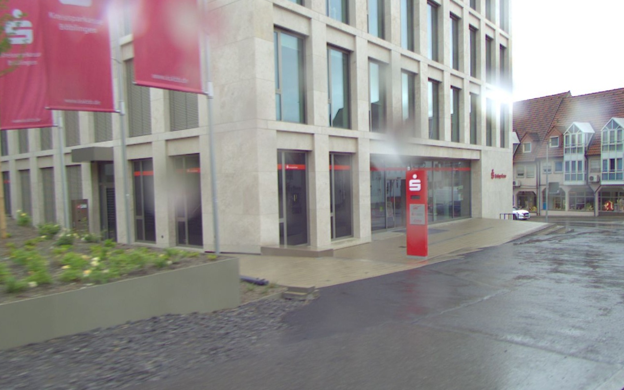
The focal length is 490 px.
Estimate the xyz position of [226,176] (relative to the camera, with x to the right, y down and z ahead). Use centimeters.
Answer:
(-271, -57, 1537)

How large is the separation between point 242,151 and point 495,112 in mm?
23037

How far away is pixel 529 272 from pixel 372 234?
39.0 ft

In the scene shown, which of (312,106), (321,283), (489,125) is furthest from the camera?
(489,125)

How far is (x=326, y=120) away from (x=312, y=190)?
2.44 meters

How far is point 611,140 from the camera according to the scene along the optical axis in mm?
50669

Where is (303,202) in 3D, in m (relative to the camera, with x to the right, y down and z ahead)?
(-0.30, 0.24, 16.59)

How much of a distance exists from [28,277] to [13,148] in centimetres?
2497

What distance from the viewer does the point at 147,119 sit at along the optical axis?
18.3 metres

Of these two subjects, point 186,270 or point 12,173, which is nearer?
point 186,270

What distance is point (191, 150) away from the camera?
16587 mm

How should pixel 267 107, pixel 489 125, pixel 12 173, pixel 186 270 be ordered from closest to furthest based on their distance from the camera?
1. pixel 186 270
2. pixel 267 107
3. pixel 12 173
4. pixel 489 125

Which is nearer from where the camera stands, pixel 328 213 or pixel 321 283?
pixel 321 283

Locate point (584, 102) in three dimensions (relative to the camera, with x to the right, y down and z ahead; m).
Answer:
(31.68, -10.37, 57.51)

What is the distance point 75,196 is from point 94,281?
1914 centimetres

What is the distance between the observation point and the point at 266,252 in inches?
567

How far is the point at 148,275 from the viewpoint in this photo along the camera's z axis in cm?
549

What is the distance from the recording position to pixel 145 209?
18892 millimetres

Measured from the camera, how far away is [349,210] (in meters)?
18.9

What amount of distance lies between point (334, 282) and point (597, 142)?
177 feet

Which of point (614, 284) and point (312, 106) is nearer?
point (614, 284)

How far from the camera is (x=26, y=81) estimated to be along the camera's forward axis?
1088 cm

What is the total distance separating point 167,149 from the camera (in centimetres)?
1739
